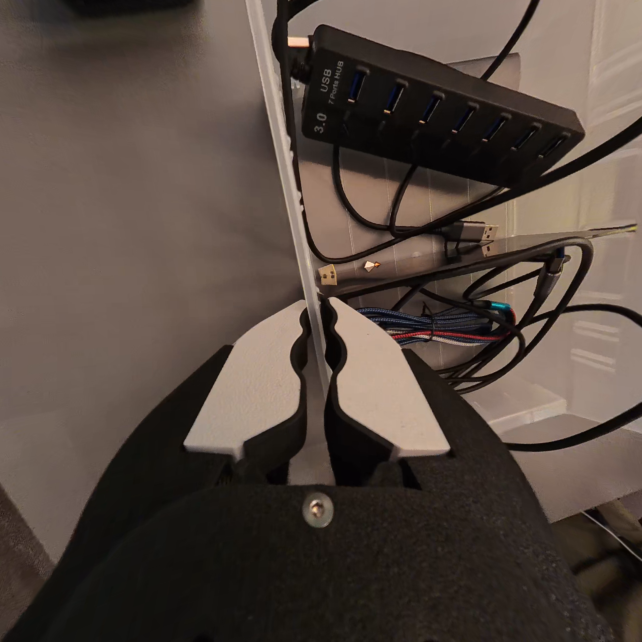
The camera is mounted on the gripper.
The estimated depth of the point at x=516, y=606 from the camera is 1.6 inches.
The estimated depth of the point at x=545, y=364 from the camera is 11.0 inches.
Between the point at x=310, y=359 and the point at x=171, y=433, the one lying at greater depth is the point at x=310, y=359.
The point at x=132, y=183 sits 7.0 inches from the camera.
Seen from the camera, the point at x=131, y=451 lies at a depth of 2.4 inches.
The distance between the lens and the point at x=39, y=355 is 7.5 inches.
